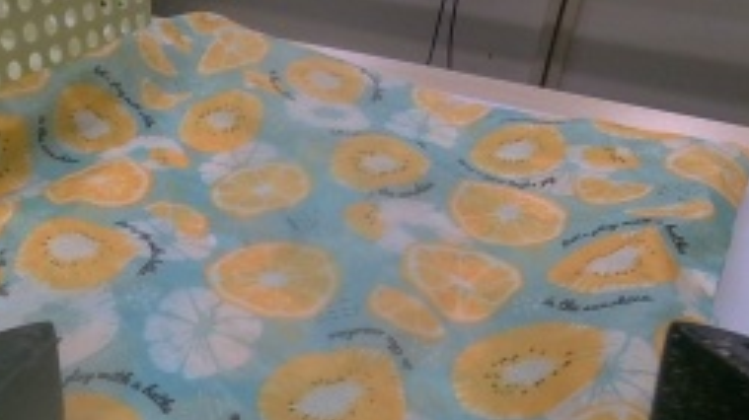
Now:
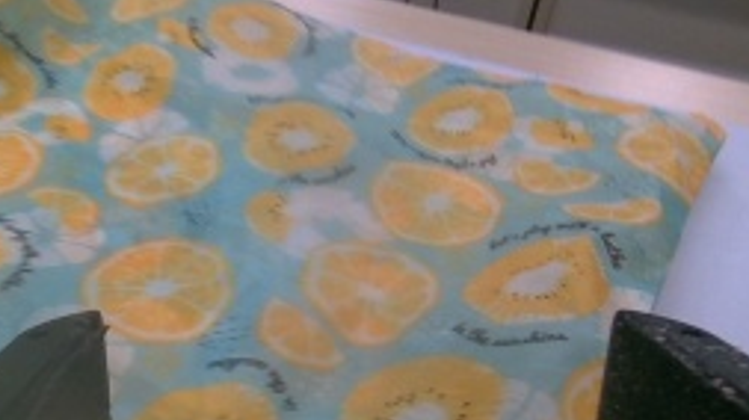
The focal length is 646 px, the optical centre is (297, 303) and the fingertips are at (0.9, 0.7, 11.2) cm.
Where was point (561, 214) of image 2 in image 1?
[623, 216]
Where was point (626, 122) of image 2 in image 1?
[669, 146]
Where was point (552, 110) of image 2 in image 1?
[600, 140]
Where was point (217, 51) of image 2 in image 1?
[297, 96]
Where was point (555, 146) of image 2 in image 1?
[607, 166]
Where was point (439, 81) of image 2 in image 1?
[493, 121]
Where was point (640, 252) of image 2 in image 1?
[700, 241]
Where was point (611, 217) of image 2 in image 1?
[670, 214]
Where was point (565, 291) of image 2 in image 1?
[642, 266]
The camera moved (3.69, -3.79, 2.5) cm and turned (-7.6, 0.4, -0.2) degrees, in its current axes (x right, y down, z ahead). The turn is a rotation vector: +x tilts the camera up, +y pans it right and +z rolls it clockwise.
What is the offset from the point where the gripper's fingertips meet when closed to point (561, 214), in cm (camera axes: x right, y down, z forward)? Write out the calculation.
Match in image 1: (623, 216)
Lens distortion: small
Without the rotation = (623, 216) rotated by (7.6, -0.4, 0.2) degrees = (627, 128)
Disparity in y = 128 − 214 = -86 px
Pixels from centre = 128 − 303 = -175 px
Depth = (focal length × move down − pixels from centre × move ahead) ÷ disparity = (646 × (-3.79) − (-175) × 2.5) ÷ (-86) = (-2448.34 − (-437.5)) ÷ (-86) = -2010.84 ÷ (-86) = 23.4 cm
Right of the camera = (x − centre x) × depth ÷ focal length = (561 − 297) × 23.4 ÷ 646 = 9.6 cm
Down from the camera = (y − centre y) × depth ÷ focal length = (214 − 303) × 23.4 ÷ 646 = -3.2 cm
From the fingertips = (right, down, depth) − fingertips = (9.6, -3.2, 23.4) − (0.9, 0.7, 11.2) = (8.7, -3.9, 12.2) cm
Between the fingers? no
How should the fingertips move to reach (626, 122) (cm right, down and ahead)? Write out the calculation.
Match in image 1: (669, 146)
Lens distortion: small
Without the rotation = (669, 146) rotated by (7.6, -0.4, 0.2) degrees = (679, 54)
Disparity in y = 54 − 122 = -68 px
Pixels from centre = 54 − 303 = -249 px
Depth = (focal length × move down − pixels from centre × move ahead) ÷ disparity = (646 × (-3.79) − (-249) × 2.5) ÷ (-68) = (-2448.34 − (-622.5)) ÷ (-68) = -1825.84 ÷ (-68) = 26.9 cm
Right of the camera = (x − centre x) × depth ÷ focal length = (626 − 297) × 26.9 ÷ 646 = 13.7 cm
Down from the camera = (y − centre y) × depth ÷ focal length = (122 − 303) × 26.9 ÷ 646 = -7.5 cm
From the fingertips = (right, down, depth) − fingertips = (13.7, -7.5, 26.9) − (0.9, 0.7, 11.2) = (12.8, -8.2, 15.7) cm
Between the fingers? no
